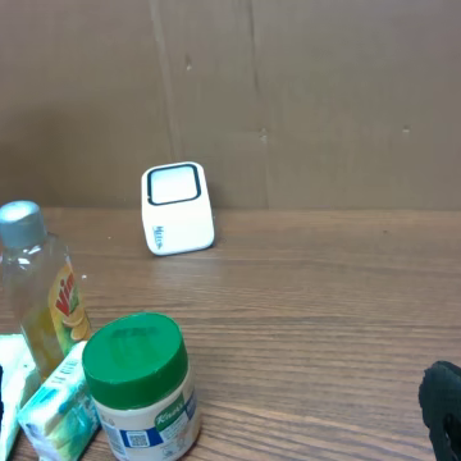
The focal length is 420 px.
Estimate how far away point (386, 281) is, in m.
0.442
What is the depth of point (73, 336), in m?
0.328
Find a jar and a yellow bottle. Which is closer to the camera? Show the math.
Jar: pixel (135, 354), depth ≈ 26.3 cm
Yellow bottle: pixel (41, 290), depth ≈ 30.7 cm
Compare the depths: 26.3 < 30.7
Answer: jar
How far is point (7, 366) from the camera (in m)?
0.349
